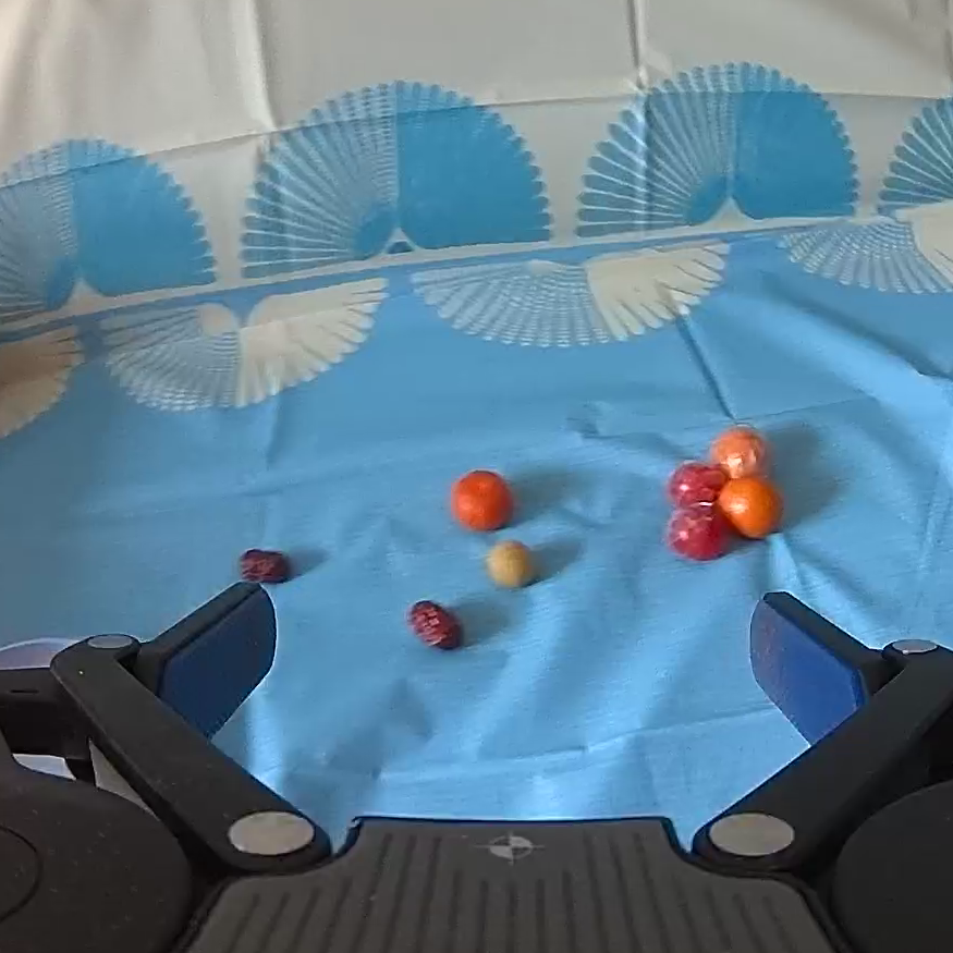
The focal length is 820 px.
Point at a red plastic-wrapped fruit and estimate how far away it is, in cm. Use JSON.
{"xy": [698, 534], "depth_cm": 43.2}
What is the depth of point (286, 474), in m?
0.538
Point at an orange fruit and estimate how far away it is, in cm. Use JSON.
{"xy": [747, 500], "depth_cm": 43.7}
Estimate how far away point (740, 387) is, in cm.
54.7
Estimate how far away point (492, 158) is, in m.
0.670
